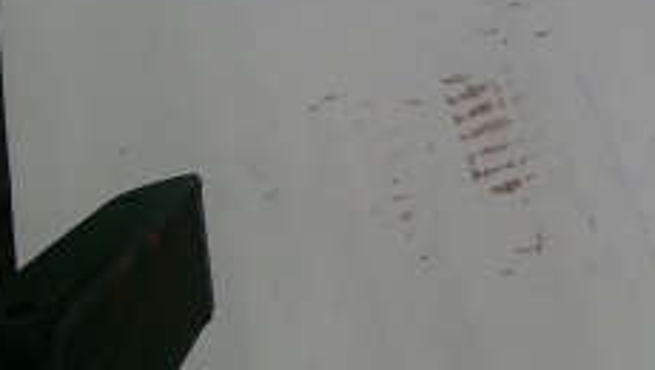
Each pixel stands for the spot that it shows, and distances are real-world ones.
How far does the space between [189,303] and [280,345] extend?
0.21 meters

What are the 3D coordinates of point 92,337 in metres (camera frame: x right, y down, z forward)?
(-0.024, 0.016, 0.070)

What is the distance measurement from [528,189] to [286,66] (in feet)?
0.48

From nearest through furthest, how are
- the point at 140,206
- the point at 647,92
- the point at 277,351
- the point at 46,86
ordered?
1. the point at 140,206
2. the point at 277,351
3. the point at 647,92
4. the point at 46,86

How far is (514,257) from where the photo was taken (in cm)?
29.9

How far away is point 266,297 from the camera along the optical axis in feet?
1.00

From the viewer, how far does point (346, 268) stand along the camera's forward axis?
12.03 inches

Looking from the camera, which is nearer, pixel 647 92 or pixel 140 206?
pixel 140 206

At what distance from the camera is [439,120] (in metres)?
0.33

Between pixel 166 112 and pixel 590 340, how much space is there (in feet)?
0.80

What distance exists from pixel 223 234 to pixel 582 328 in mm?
181

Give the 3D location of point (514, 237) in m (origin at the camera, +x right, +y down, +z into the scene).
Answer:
(0.094, 0.027, 0.303)

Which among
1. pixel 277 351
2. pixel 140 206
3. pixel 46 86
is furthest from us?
pixel 46 86

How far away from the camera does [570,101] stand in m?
0.32

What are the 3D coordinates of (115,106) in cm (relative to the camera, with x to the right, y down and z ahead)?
(-10.9, -4.1, 34.4)

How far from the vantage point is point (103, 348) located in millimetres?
72

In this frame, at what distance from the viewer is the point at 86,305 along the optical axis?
68 millimetres

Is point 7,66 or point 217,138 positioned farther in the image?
point 7,66

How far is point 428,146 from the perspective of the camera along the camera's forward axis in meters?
0.32

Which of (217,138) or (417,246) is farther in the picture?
(217,138)

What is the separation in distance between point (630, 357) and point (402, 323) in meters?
0.11

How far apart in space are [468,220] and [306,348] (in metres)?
0.10

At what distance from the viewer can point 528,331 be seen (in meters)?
0.29
